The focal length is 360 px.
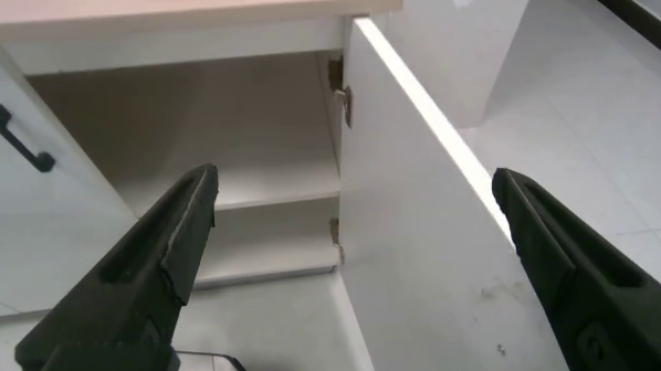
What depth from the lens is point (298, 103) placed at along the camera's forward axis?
79.5 cm

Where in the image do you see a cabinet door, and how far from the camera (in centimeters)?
[422,209], 33.3 centimeters

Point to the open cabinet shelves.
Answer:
(255, 192)

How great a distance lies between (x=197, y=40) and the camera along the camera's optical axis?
372 mm

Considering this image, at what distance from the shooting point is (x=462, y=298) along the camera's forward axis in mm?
299

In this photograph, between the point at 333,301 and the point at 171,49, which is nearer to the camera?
the point at 171,49

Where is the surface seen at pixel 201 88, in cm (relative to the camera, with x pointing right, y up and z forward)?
(-29.4, 22.0, 81.9)

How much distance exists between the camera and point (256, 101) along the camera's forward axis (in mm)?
798

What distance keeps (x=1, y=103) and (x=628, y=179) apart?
160.8cm

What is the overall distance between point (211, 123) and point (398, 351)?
22.26 inches

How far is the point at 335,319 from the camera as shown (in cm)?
91.7

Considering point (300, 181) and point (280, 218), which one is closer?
point (300, 181)

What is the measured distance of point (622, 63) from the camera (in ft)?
5.181

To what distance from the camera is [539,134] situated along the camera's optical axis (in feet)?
4.397

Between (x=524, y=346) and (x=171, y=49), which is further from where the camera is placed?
(x=171, y=49)

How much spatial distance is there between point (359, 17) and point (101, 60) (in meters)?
0.275

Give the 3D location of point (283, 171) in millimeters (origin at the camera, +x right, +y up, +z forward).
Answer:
(-90, 26, 687)

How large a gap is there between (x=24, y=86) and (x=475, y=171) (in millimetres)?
476

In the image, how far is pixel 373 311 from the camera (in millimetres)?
647
